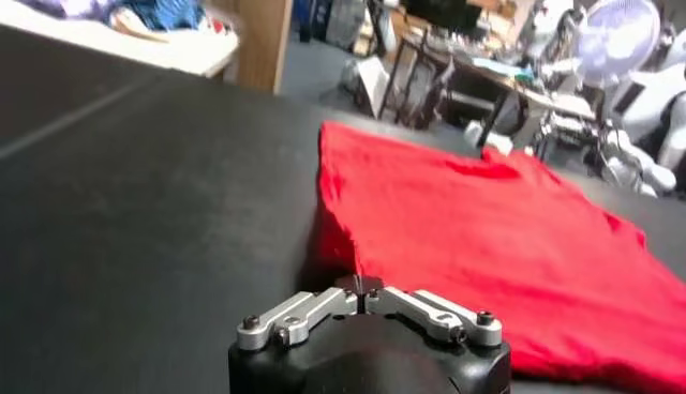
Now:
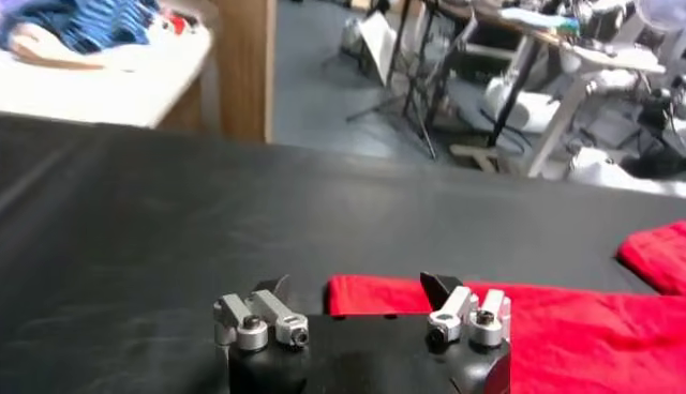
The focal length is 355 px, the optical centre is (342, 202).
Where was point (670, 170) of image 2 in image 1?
hidden
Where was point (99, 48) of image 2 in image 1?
[166, 31]
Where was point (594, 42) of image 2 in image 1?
[543, 89]
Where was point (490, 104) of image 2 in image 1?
[467, 142]
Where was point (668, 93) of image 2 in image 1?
[596, 133]
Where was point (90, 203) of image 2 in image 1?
[172, 98]
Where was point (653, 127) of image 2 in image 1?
[593, 167]
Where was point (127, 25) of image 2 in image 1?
[186, 18]
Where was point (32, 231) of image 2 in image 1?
[144, 101]
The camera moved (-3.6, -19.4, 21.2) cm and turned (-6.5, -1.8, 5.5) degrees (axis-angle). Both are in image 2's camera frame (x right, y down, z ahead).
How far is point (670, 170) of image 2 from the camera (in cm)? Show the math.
Match in image 1: hidden, so can't triangulate
Estimated depth: about 171.3 cm
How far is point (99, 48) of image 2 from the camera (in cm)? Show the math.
Match in image 1: (166, 31)
Lens distortion: small
Corrected for the turn = (166, 31) rotated by (6.5, 1.8, -5.5) degrees = (151, 0)
Disparity in x = 151 - 99 = 52 px
Pixels from centre = 151 - 342 = -191 px
Depth = (focal length * move right - pixels from centre * move ahead) / disparity = (355 * (-3.6) - (-191) * 21.2) / 52 = (-1278 - (-4049.2)) / 52 = 2771.2 / 52 = 53.3 cm
